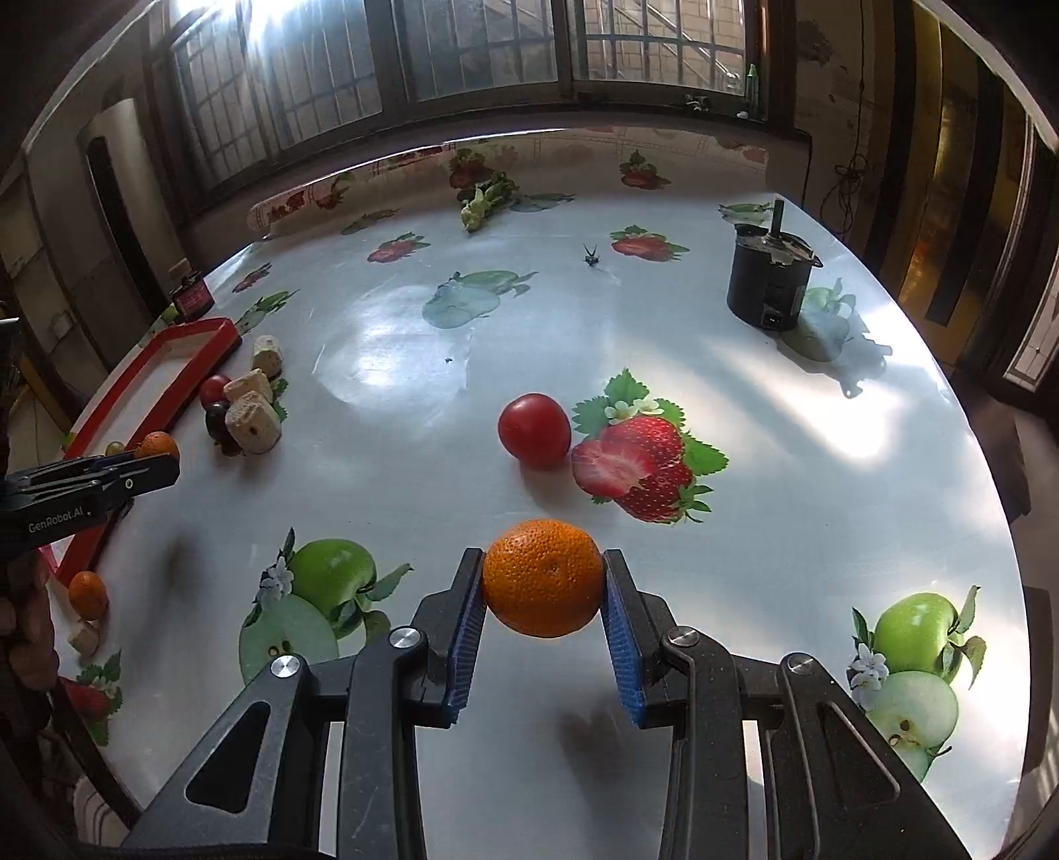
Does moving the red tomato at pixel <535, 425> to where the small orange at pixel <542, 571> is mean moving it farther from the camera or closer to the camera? closer
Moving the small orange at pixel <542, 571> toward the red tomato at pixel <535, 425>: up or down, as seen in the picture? up
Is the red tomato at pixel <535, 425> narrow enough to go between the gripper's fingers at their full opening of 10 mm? no
